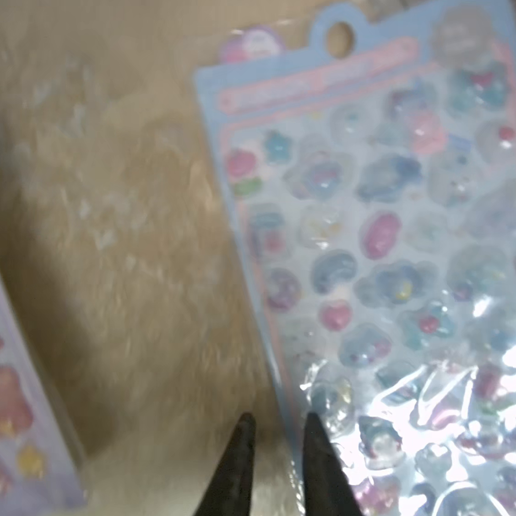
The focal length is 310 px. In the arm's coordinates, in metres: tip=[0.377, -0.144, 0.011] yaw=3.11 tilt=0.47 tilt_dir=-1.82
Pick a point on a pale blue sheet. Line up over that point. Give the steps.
Pale blue sheet: pixel (394, 229)
Where the gripper would land: (281, 440)
Error right in the picture ≈ 0.034 m
Error up in the picture ≈ 0.061 m
Picture right, in the arm's axes = (cos(yaw), sin(yaw)) = (cos(3.11), sin(3.11)) = (-1.000, 0.032)
Picture up, in the arm's axes = (-sin(yaw), cos(yaw)) = (-0.032, -1.000)
Move = error right × picture right + error up × picture up = 0.034 × (-1.000, 0.032) + 0.061 × (-0.032, -1.000) = (-0.036, -0.060) m
Target = tip + move = (0.377, -0.144) + (-0.036, -0.060) = (0.341, -0.204) m
Length of the move = √((-0.036)² + (-0.060)²) = 0.070 m
Lined up before the move (within 0.02 m)? 0.070 ≥ 0.02, so no
